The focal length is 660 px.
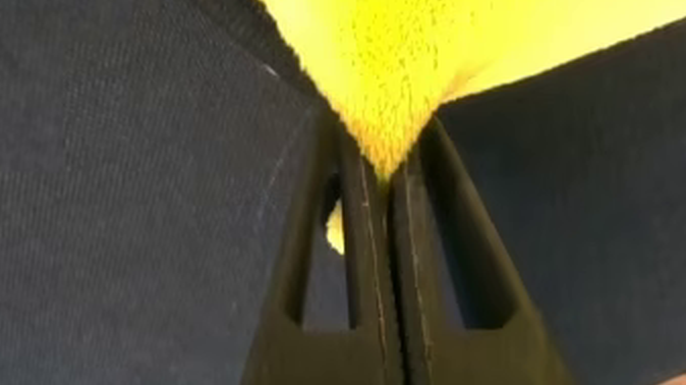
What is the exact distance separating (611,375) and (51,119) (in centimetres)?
24.7

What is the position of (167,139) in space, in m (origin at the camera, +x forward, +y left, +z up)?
(0.208, 0.056, 0.017)

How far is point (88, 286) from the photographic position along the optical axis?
0.238 metres

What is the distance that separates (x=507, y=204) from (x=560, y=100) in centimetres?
4.2

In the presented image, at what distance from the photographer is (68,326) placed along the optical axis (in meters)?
0.247

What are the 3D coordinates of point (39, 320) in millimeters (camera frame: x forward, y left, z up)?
(245, 114, -48)

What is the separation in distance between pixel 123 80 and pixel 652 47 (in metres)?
0.165

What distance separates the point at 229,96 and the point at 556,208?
12.3 centimetres

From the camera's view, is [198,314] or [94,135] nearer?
[94,135]

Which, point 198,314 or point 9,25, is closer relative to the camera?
point 9,25

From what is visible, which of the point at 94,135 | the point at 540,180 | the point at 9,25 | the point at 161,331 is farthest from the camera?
the point at 161,331

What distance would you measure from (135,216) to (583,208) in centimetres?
15.8

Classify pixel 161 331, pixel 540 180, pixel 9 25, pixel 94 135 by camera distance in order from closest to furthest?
pixel 9 25
pixel 94 135
pixel 540 180
pixel 161 331

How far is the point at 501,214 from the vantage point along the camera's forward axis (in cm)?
23.8

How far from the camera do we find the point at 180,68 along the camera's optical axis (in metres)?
0.195

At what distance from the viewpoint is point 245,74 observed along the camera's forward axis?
198 mm

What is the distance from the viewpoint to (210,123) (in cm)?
20.7

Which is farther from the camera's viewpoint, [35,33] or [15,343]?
[15,343]

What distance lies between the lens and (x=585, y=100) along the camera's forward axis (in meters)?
0.216

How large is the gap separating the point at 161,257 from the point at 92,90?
0.067m

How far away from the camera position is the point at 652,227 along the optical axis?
9.77 inches

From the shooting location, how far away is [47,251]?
22.8 cm

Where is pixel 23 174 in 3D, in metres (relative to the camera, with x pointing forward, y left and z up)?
(0.210, 0.104, 0.006)
